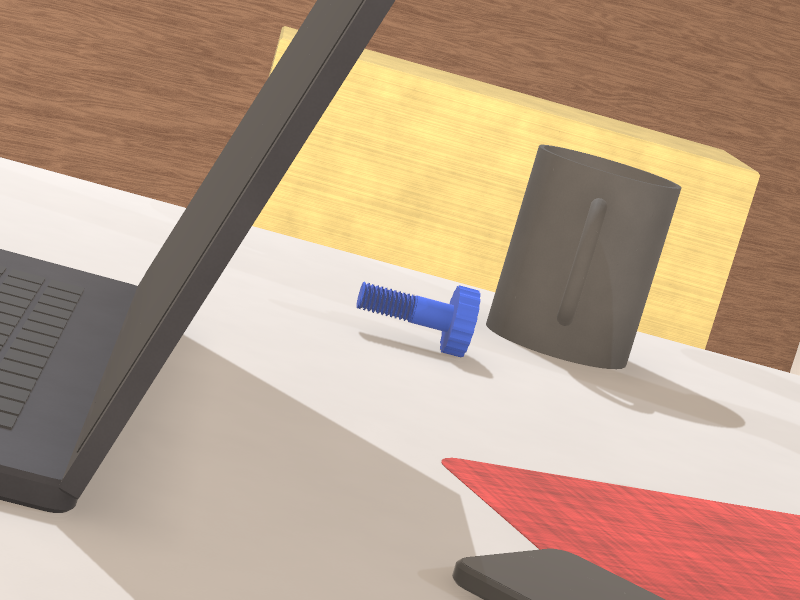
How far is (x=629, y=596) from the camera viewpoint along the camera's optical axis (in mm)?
781

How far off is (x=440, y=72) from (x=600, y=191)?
263.4 cm

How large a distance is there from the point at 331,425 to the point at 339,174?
2.693m

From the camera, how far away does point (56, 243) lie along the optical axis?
1.164 meters

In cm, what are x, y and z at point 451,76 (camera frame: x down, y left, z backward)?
(-40.4, -9.3, -382.3)

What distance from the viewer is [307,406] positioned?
96.3 centimetres

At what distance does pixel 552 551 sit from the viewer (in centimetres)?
81.1

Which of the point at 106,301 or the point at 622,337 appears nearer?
the point at 106,301

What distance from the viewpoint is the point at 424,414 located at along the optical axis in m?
1.013

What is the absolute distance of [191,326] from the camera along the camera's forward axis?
1056mm

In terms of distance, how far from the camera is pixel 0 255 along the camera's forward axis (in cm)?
103.4

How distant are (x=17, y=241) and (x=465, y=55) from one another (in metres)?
3.616

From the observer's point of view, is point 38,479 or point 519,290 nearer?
point 38,479

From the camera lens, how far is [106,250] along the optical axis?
118.4 cm

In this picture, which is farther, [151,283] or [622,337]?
[622,337]

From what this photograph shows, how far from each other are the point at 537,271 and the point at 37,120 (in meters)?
3.077

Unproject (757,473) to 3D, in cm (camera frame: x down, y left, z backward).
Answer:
(9.0, -18.5, -109.5)
